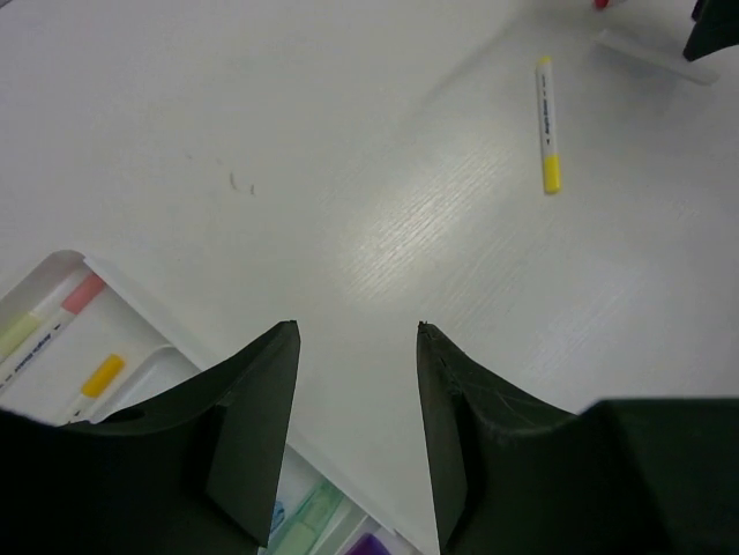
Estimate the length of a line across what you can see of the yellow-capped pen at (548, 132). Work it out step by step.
Real span ≈ 12.5 cm
Opposite edges: (543, 58), (553, 193)
Span in the image = √((553 − 543)² + (193 − 58)²) = 135 px
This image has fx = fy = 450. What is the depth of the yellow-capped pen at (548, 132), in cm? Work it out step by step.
Distance from the camera = focal length × real span / span in the image = 450 × 12.5 / 135 = 41.7 cm
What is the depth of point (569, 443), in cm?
4.2
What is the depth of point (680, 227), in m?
0.407
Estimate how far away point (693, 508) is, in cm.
3.0
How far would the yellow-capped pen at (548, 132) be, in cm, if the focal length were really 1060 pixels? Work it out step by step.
Distance from the camera = focal length × real span / span in the image = 1060 × 12.5 / 135 = 98.1 cm
